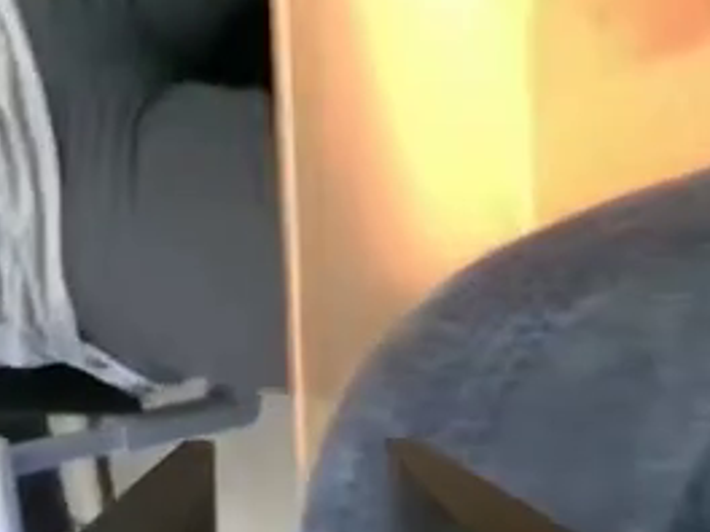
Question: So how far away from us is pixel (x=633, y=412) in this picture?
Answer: 0.130 m

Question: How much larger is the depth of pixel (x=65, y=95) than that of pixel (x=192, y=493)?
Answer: 0.546 m

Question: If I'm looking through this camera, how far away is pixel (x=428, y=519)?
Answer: 0.086 m

